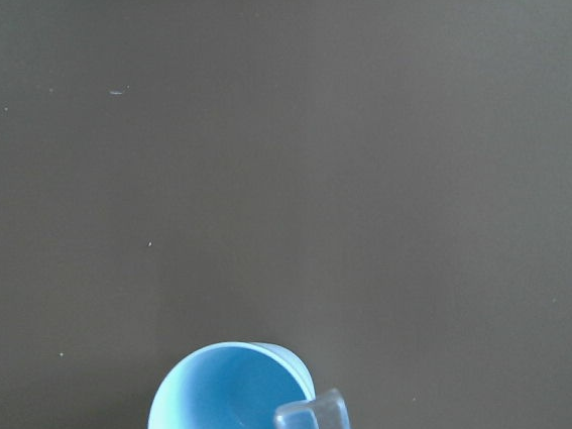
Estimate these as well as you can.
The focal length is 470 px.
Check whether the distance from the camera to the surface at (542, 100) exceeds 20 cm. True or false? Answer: True.
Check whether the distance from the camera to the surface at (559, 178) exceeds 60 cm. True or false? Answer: False.
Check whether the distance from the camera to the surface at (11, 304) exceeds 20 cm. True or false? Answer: True.
